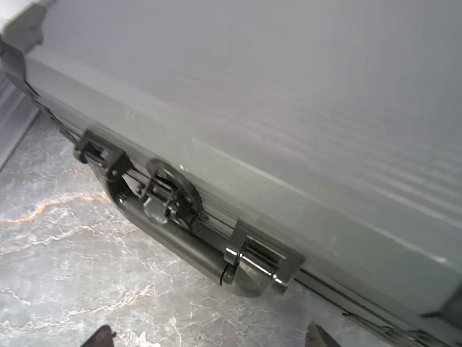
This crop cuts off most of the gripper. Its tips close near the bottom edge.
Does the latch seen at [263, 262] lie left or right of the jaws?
right
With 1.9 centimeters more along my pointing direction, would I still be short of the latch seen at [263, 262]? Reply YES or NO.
YES
